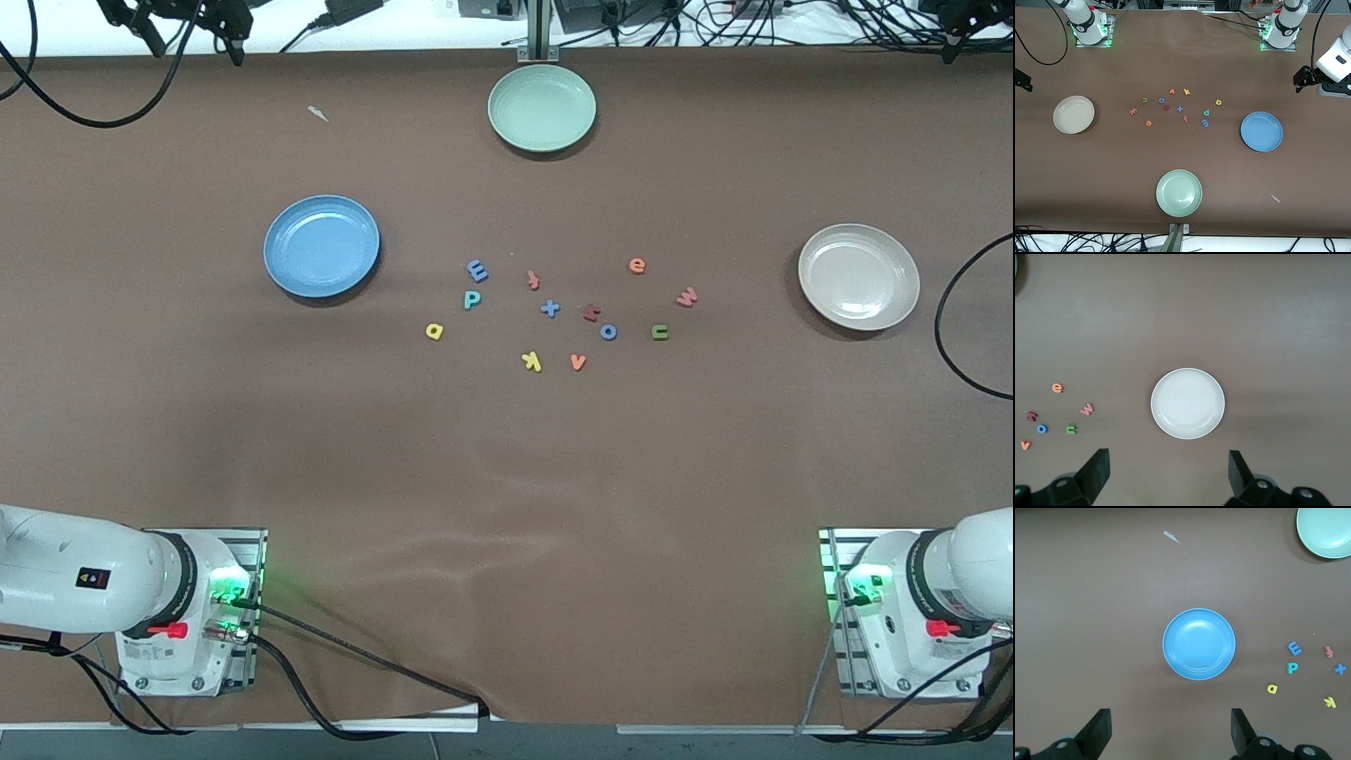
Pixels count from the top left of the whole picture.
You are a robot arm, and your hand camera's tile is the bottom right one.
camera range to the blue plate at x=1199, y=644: 57.2 centimeters
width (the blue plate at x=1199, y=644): 19.8 centimeters
